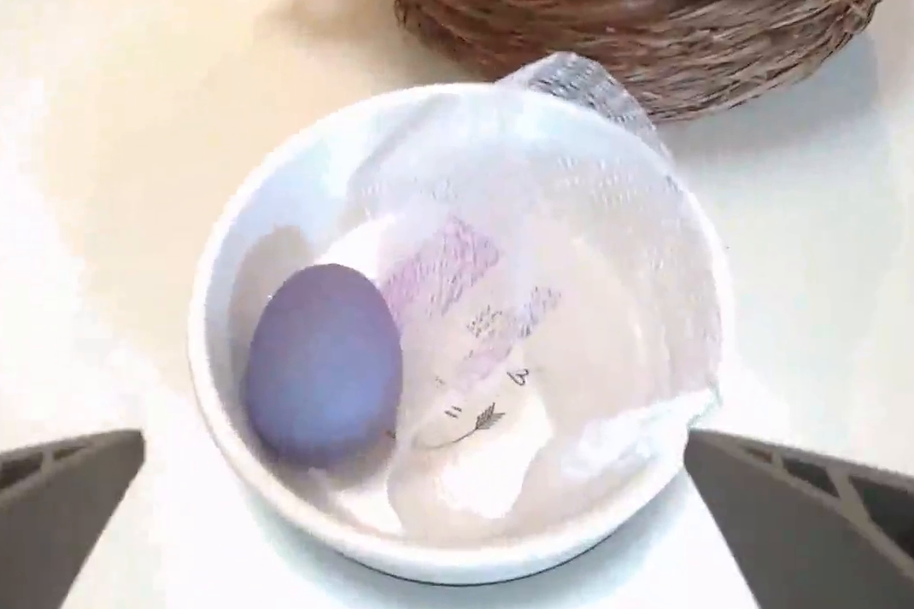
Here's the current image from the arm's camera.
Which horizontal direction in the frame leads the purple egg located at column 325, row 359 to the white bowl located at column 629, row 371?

right

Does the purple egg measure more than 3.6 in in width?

no

